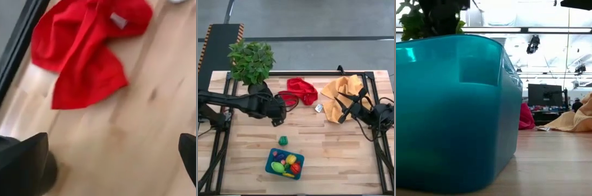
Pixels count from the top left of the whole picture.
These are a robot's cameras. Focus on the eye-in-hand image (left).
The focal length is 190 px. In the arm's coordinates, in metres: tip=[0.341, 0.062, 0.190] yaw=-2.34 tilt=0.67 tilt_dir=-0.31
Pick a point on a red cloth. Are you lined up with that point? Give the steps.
Red cloth: at (83, 48)
Going straight down, the gripper lands at: (148, 149)
Error right in the image ≈ -0.097 m
Error up in the image ≈ 0.178 m
Image right, in the arm's axes = (cos(yaw), sin(yaw)) = (cos(-2.34), sin(-2.34)) = (-0.696, -0.718)
Image up, in the arm's axes = (-sin(yaw), cos(yaw)) = (0.718, -0.696)
Move = error right × image right + error up × image up = -0.097 × (-0.696, -0.718) + 0.178 × (0.718, -0.696) = (0.195, -0.054) m
Target = tip + move = (0.341, 0.062) + (0.195, -0.054) = (0.536, 0.008) m
Length of the move = √(0.195² + (-0.054)²) = 0.202 m
Lined up (within 0.02 m)? 0.202 ≥ 0.02, so no
